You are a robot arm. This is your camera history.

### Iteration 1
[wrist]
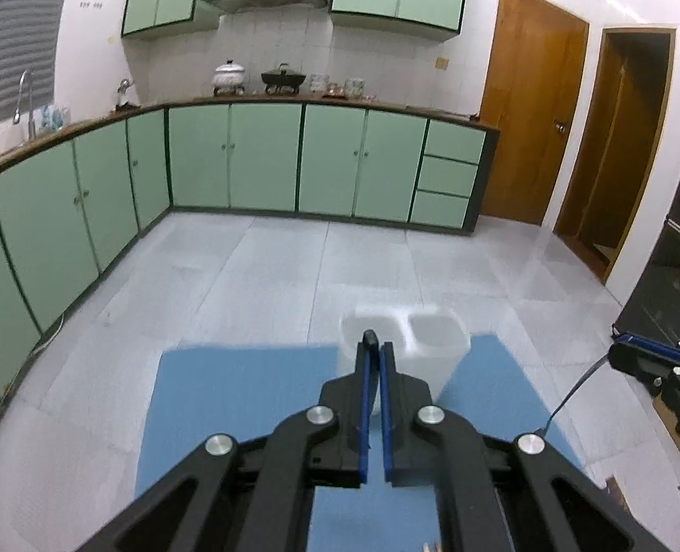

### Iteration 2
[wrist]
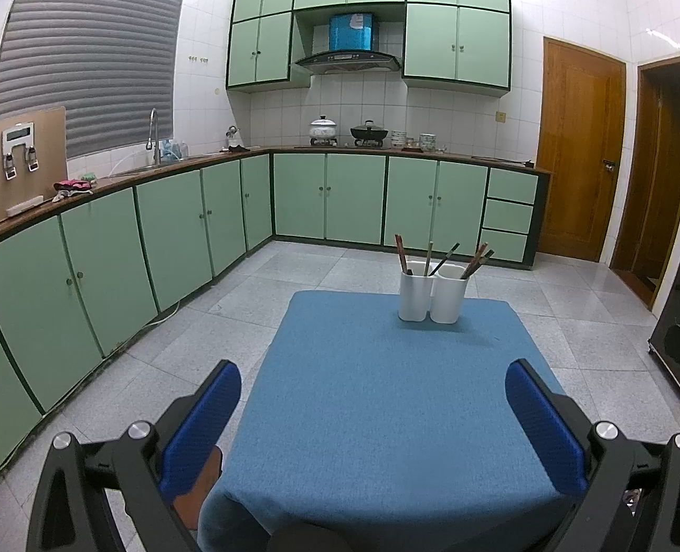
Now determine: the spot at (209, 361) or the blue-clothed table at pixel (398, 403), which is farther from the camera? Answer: I'd go with the spot at (209, 361).
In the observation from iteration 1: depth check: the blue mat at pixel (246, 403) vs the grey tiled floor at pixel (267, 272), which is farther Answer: The grey tiled floor.
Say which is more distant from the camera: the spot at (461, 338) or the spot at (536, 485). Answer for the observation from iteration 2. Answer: That's the spot at (461, 338).
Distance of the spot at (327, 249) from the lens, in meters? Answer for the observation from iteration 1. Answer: That's 1.8 metres.
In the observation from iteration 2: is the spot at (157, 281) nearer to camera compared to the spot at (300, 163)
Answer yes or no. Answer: Yes.
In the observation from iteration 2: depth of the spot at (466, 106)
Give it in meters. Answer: The camera is 2.3 metres from the spot at (466, 106).
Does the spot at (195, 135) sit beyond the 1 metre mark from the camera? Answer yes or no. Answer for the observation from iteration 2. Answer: Yes.
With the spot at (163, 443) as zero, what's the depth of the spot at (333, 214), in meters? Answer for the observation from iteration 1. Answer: 1.8 metres.
